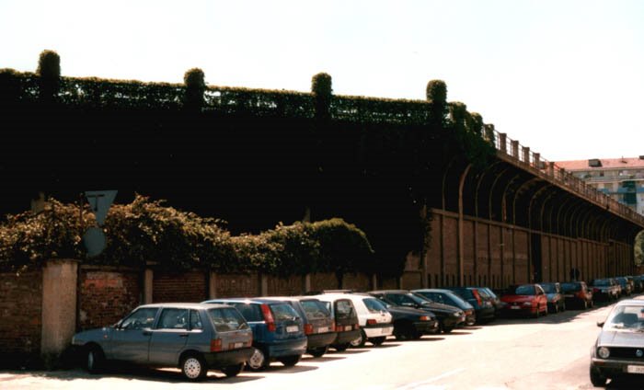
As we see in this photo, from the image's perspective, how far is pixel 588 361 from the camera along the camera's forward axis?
17266mm

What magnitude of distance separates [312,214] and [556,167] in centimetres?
3321

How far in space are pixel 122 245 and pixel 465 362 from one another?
9.07 m

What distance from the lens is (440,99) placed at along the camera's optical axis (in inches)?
1607

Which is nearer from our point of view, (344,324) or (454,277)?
(344,324)

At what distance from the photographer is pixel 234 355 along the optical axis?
15508mm

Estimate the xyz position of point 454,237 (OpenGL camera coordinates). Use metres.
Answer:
(7.37, -2.37, -44.88)

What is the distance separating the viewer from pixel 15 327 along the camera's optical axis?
60.5 feet

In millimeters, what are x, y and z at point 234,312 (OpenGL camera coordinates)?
(-1750, -2336, -16109)

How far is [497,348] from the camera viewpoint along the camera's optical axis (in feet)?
67.9

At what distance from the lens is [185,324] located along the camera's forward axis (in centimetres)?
1557

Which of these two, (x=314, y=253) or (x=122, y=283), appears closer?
(x=122, y=283)

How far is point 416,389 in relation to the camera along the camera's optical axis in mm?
13102

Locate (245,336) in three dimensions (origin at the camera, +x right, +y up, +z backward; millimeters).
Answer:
(-1511, -2778, -15914)

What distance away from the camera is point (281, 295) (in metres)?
27.3

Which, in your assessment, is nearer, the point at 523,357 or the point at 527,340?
the point at 523,357

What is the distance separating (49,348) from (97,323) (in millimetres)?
1640

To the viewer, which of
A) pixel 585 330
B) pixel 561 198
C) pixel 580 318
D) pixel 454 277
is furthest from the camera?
pixel 561 198

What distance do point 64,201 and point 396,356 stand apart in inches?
734

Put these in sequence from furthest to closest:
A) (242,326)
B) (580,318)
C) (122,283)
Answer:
1. (580,318)
2. (122,283)
3. (242,326)

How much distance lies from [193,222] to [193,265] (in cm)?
138

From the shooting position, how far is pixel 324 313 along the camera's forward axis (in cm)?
1975

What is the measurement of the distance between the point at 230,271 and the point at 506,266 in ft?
111
